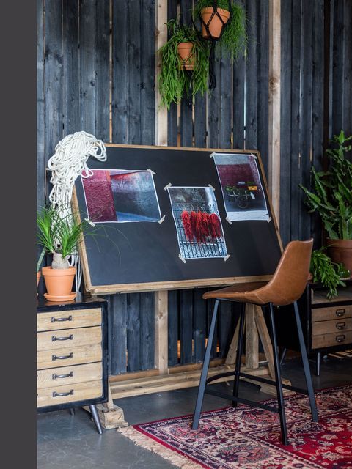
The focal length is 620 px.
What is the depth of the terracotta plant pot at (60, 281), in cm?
349.6
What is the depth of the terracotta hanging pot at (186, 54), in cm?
426.2
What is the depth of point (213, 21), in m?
4.234
